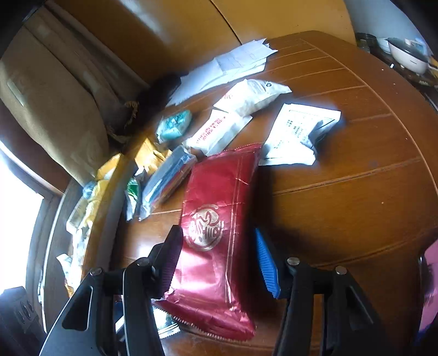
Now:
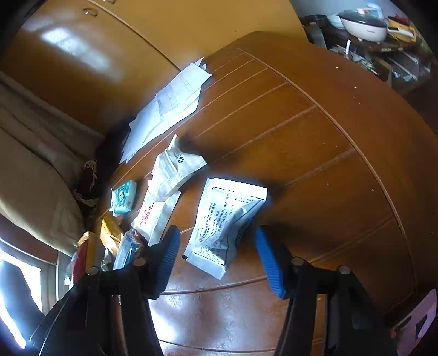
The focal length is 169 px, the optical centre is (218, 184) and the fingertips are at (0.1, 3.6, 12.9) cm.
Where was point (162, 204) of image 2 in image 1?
[232, 122]
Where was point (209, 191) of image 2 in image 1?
[286, 113]
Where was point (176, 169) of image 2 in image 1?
[264, 90]
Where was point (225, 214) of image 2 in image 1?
[301, 129]
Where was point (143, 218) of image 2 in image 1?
[202, 135]
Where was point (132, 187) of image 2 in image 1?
[188, 115]
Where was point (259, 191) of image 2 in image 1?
[334, 113]
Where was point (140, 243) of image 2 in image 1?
[193, 156]
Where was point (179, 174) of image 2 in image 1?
[267, 92]
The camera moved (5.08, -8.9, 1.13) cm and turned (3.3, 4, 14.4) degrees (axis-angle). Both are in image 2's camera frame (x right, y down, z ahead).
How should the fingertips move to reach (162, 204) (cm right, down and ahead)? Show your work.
Same point in image 1: (232, 122)
Lens distortion: small
Corrected for the turn = (232, 122) rotated by (-3.3, -4, -14.4) degrees = (206, 133)
Parallax in y = 133 - 204 = -71 px
Pixels from centre = 133 - 184 = -51 px
Depth = (focal length × move down - pixels from centre × move ahead) / parallax = (169 × (-8.9) - (-51) × 1.13) / (-71) = (-1504.1 - (-57.63)) / (-71) = -1446.47 / (-71) = 20.4 cm
Right of the camera ≈ -7.0 cm
Down from the camera ≈ 2.5 cm
From the fingertips = (right, down, depth) - fingertips = (-7.0, 2.5, 20.4) - (0.1, 3.6, 12.9) = (-7.1, -1.1, 7.5) cm
Between the fingers? no
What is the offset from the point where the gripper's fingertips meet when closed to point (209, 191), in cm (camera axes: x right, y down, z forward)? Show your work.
Same point in image 1: (286, 113)
Lens distortion: too large to triangulate
Estimated depth ≈ 15.9 cm
Right of the camera = (x - centre x) × depth / focal length = (209 - 218) × 15.9 / 169 = -0.8 cm
Down from the camera = (y - centre y) × depth / focal length = (191 - 184) × 15.9 / 169 = 0.7 cm
From the fingertips = (right, down, depth) - fingertips = (-0.8, 0.7, 15.9) - (0.1, 3.6, 12.9) = (-0.9, -2.9, 3.0) cm
Between the fingers? no
